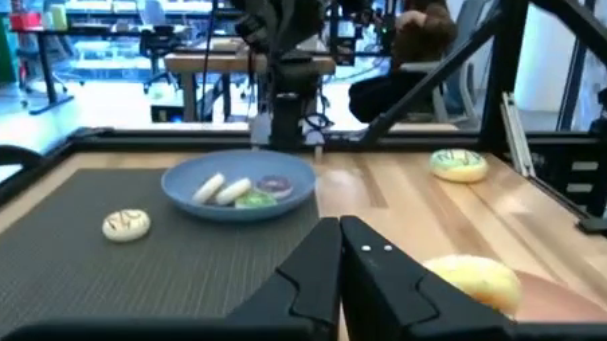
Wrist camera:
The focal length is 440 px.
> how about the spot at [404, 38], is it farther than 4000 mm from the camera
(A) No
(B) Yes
(A) No
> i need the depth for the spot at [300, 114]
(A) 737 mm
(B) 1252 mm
(A) 737 mm
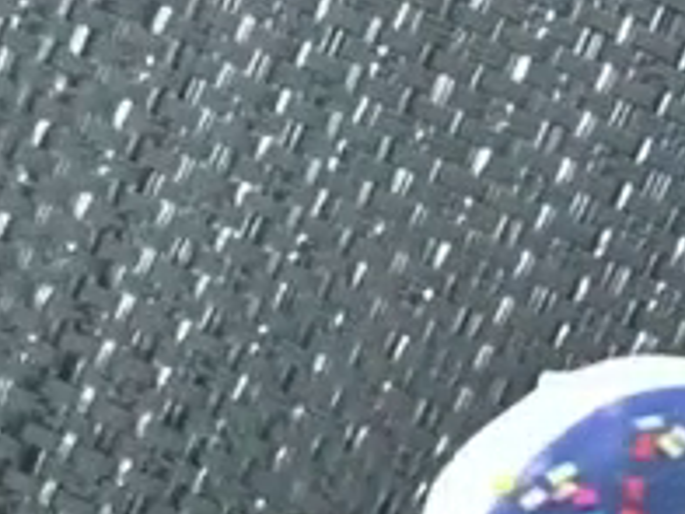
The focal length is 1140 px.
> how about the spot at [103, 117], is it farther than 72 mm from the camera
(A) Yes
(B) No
(A) Yes
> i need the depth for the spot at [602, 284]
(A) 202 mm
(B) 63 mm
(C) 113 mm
(C) 113 mm
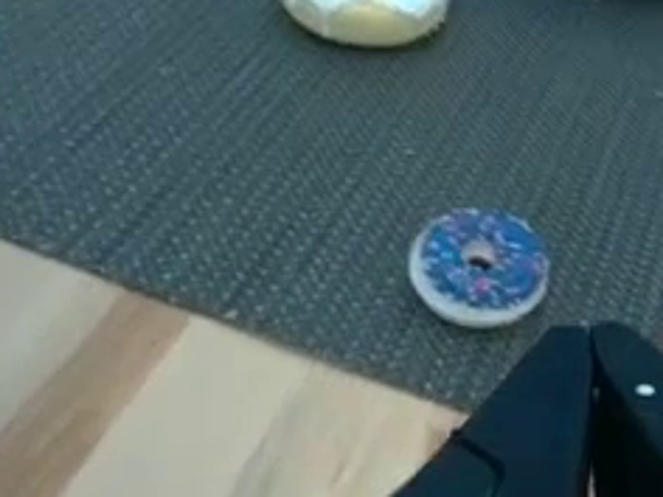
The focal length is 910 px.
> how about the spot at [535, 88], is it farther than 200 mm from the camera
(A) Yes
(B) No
(A) Yes
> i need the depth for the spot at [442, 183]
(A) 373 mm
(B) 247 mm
(A) 373 mm
